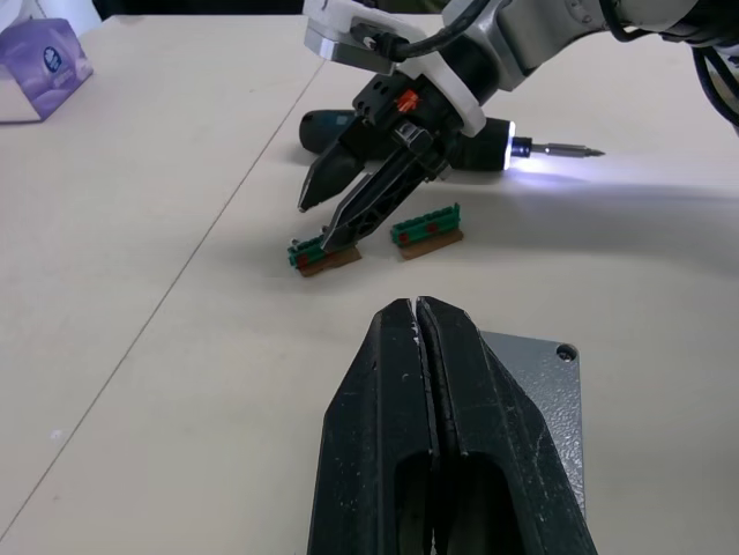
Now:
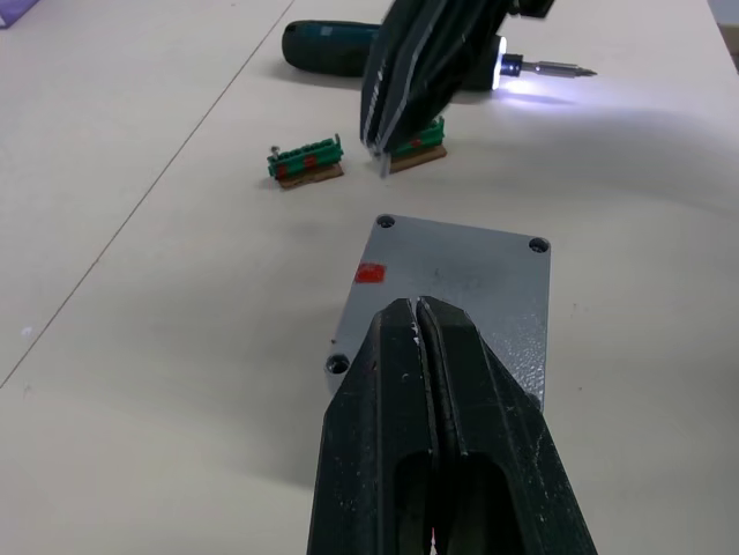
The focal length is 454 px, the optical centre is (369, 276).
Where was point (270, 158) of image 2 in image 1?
[290, 249]
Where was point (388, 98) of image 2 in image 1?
moved
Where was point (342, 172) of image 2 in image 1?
[360, 256]
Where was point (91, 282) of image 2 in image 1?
[118, 380]
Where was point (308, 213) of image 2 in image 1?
[330, 303]
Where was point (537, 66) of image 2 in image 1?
[546, 147]
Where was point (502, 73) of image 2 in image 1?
[513, 155]
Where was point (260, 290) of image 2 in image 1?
[285, 389]
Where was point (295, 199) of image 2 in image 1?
[314, 288]
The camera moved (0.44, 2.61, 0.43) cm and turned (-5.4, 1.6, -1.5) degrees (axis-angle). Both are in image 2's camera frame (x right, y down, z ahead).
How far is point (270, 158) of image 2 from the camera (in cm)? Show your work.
Same point in image 1: (290, 249)
Lens distortion: small
With the camera's turn undone = (290, 249) rotated by (5.4, -1.6, 1.5) degrees = (277, 203)
Parallax in y = 203 - 158 = 45 px
Pixels from centre = 203 - 276 = -73 px
Depth = (focal length · move down - pixels from centre · move ahead) / parallax = (454 · 2.61 - (-73) · 0.43) / 45 = (1184.94 - (-31.39)) / 45 = 1216.33 / 45 = 27.0 cm
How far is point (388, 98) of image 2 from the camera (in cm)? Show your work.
Same point in image 1: it moved, so can't triangulate
Depth ≈ 14.0 cm
